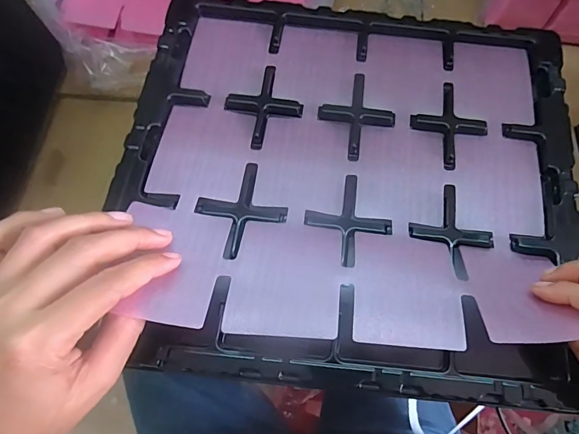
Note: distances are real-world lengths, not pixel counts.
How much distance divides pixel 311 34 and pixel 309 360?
0.29 metres

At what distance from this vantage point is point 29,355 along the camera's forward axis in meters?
0.20

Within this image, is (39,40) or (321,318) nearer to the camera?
(321,318)

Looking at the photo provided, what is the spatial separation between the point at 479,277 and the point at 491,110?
0.16 m

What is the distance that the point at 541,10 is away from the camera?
20.20 inches

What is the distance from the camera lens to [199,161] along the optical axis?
336 mm

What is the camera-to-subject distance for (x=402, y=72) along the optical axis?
0.37m

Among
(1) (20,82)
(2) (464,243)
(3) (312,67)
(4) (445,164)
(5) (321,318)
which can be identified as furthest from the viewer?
(1) (20,82)

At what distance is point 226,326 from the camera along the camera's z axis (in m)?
0.26

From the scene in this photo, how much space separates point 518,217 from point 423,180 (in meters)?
0.08

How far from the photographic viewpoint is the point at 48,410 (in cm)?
22.2

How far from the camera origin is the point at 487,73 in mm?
360

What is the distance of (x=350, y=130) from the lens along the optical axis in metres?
0.35

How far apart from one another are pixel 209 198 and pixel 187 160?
40mm

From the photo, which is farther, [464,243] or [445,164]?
[445,164]

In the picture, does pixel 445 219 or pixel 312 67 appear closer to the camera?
pixel 445 219

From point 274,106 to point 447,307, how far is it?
0.707 feet

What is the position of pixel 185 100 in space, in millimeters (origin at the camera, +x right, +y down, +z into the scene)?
(-87, -99, 362)

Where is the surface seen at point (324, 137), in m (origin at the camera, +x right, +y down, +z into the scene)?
(0.031, -0.068, 0.347)

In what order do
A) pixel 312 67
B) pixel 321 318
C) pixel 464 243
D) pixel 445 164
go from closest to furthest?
pixel 321 318
pixel 464 243
pixel 445 164
pixel 312 67

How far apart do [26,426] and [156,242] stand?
115 mm

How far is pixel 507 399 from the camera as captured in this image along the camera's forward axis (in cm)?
25.6

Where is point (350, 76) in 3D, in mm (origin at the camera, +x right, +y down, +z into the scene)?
(56, -128, 367)
